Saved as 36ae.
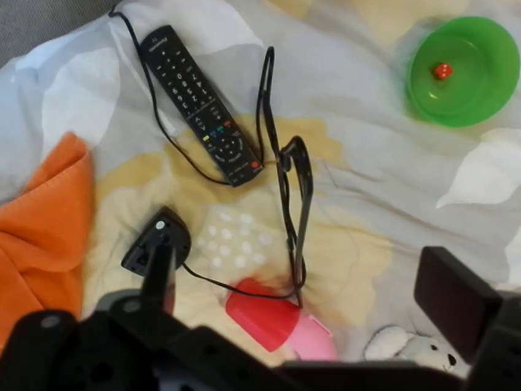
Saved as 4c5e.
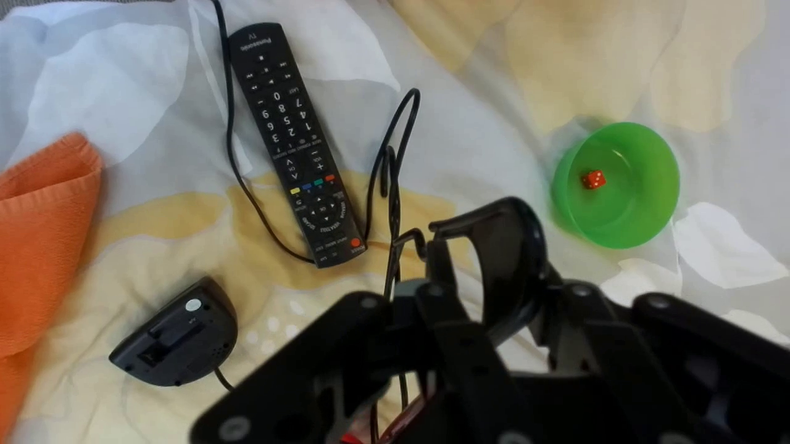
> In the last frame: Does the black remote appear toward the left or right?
left
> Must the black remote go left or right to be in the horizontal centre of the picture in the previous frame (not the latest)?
right
